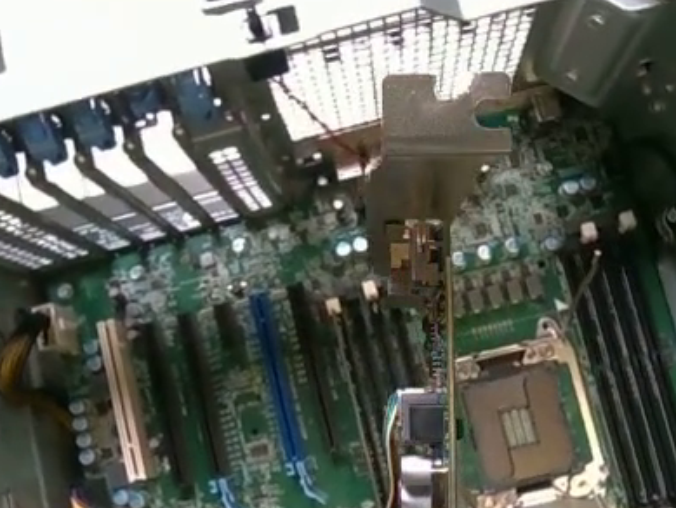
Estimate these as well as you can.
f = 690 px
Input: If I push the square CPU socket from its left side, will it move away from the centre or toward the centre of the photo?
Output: away from the centre
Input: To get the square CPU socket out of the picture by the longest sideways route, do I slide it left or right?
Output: left
